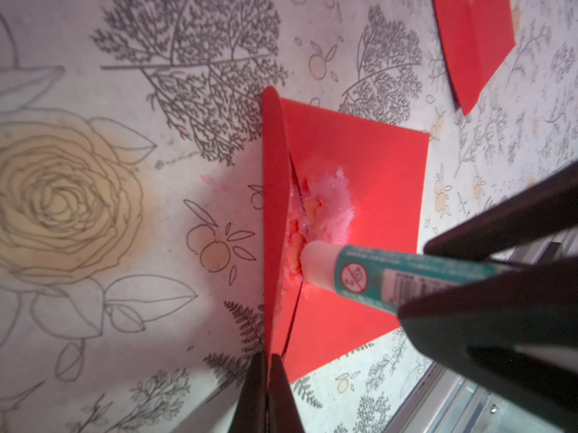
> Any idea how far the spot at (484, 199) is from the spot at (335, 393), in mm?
188 millimetres
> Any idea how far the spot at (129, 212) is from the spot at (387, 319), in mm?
138 millimetres
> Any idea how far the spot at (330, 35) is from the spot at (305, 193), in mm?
63 millimetres
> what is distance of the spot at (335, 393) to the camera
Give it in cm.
Its depth is about 12.3 centimetres.
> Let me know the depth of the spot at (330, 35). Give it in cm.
Approximately 10.4 centimetres.
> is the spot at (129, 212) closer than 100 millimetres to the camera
yes
